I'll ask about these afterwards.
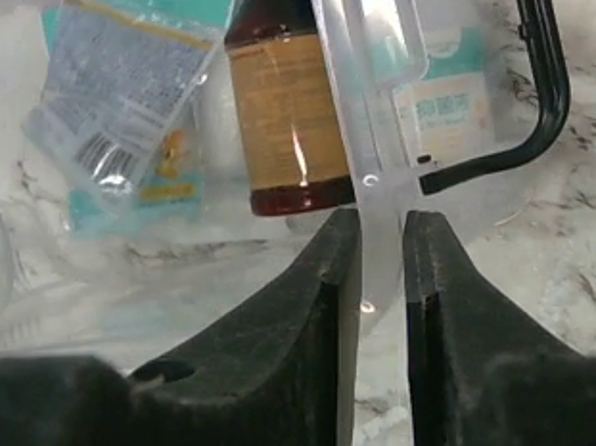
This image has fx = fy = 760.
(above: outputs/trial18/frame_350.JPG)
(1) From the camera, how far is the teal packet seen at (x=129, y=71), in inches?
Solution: 11.3 in
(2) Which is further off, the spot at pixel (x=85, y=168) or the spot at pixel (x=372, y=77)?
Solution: the spot at pixel (x=85, y=168)
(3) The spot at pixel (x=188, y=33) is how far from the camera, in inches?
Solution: 10.9 in
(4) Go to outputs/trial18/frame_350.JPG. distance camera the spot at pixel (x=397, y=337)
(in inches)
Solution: 11.5 in
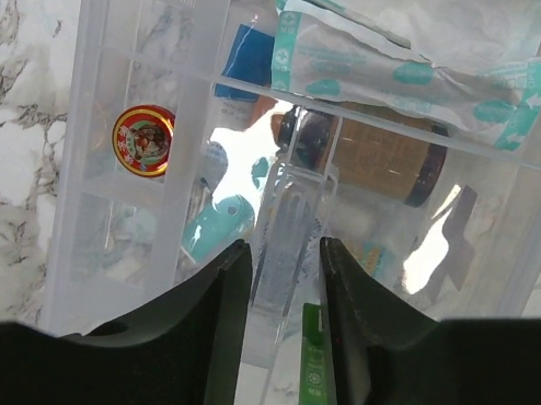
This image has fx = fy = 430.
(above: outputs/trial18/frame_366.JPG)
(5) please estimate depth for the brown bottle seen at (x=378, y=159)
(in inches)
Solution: 9.1 in
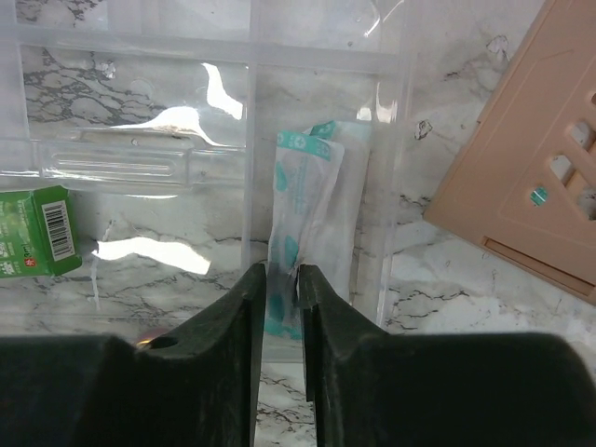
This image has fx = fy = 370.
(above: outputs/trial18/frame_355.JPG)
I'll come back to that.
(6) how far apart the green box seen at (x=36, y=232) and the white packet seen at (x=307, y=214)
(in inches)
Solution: 4.0 in
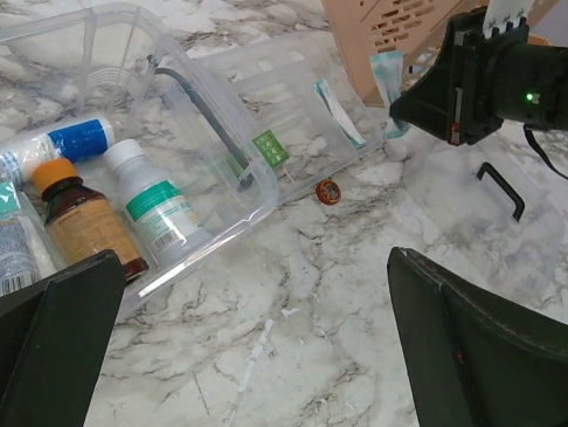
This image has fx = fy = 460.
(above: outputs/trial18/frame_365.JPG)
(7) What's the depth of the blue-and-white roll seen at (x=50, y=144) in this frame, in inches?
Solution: 12.4 in
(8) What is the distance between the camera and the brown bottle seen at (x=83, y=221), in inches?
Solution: 11.7 in
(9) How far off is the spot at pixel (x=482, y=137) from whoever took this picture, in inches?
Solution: 14.9 in
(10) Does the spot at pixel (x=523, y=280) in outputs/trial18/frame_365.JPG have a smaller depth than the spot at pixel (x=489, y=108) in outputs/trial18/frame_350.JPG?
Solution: no
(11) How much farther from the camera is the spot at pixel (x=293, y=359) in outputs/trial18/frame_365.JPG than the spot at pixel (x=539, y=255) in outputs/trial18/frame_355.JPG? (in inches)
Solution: 11.1 in
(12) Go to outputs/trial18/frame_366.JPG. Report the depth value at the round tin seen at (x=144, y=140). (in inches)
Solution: 6.1 in
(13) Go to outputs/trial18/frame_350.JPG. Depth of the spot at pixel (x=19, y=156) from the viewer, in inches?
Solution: 15.3 in
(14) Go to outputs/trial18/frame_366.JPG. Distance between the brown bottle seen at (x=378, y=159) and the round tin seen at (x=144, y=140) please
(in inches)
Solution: 5.1 in
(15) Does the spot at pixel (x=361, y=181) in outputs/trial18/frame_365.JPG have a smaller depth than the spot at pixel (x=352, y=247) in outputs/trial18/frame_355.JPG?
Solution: no
